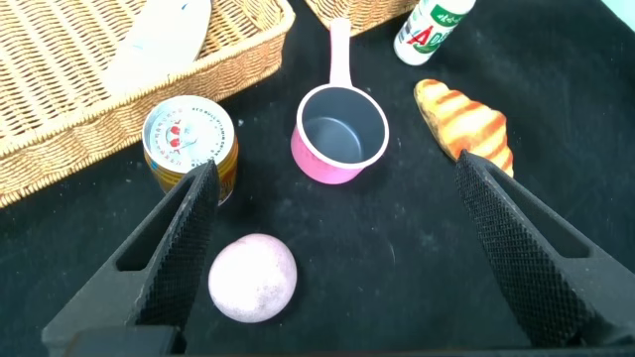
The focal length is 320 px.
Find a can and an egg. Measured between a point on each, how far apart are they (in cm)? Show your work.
Can: at (189, 137), depth ≈ 22.1 cm
Egg: at (252, 279), depth ≈ 23.4 cm
Offset across the image ≈ 11.0 cm
Depth offset = 23.4 - 22.1 = 1.3 cm
Straight-line distance = sqrt(offset across the image^2 + depth offset^2) = sqrt(11.0^2 + 1.3^2) = 11.1 cm
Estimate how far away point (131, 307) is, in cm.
6.5
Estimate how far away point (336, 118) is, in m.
0.344
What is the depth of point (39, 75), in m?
0.286
